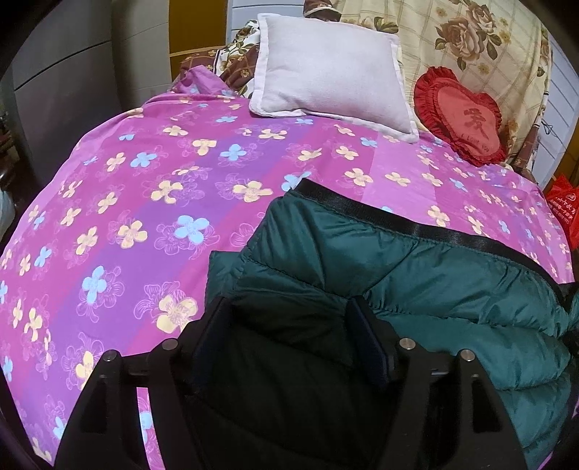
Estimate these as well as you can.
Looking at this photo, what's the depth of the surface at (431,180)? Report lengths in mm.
About 323 mm.
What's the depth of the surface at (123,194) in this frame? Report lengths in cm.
About 23.2 cm.
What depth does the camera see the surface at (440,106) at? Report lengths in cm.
About 51.1 cm.
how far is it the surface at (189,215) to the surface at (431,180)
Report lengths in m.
About 0.379 m.
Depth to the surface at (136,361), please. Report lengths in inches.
About 2.4 in.
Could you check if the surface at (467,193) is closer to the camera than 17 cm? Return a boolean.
False
